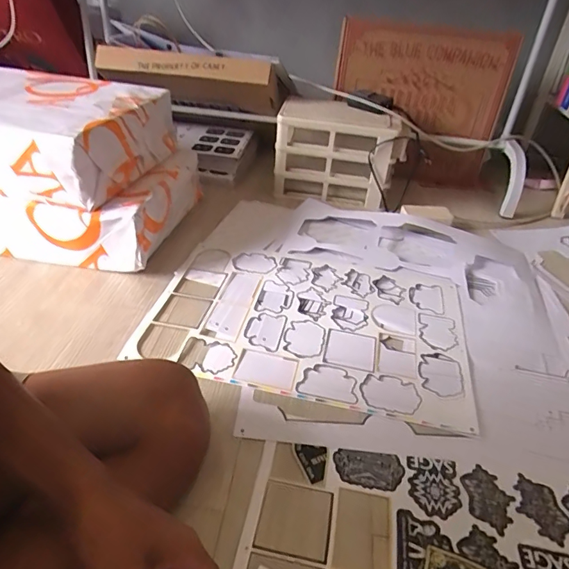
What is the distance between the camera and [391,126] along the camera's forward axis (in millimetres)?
963

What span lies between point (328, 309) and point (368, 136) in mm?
413

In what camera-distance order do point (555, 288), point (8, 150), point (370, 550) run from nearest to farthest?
point (370, 550)
point (8, 150)
point (555, 288)

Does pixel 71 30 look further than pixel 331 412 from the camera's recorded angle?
Yes

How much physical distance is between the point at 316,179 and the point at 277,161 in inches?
3.88

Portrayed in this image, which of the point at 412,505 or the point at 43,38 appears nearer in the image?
the point at 412,505

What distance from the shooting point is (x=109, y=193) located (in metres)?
0.772

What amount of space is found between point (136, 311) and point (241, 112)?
0.653m

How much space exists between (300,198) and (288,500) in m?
0.703

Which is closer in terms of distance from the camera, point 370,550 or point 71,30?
point 370,550

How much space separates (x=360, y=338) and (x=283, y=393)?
6.19 inches

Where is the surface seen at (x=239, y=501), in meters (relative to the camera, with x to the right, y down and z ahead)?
(-0.048, 0.228, 0.476)

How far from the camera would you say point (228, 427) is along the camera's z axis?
55.0cm

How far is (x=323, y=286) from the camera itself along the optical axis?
0.769 metres

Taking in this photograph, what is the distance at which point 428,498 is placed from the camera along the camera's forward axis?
49.0 cm

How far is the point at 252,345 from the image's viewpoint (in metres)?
0.658

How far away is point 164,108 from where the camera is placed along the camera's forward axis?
89.7 centimetres

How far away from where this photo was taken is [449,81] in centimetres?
107.8

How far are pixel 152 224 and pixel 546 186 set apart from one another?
0.989 m

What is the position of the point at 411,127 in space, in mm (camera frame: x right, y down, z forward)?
(284, -353, 1015)

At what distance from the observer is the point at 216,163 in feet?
3.558

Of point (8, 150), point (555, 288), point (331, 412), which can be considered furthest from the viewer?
point (555, 288)

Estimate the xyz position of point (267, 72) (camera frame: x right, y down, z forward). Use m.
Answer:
(-0.036, -0.454, 0.967)
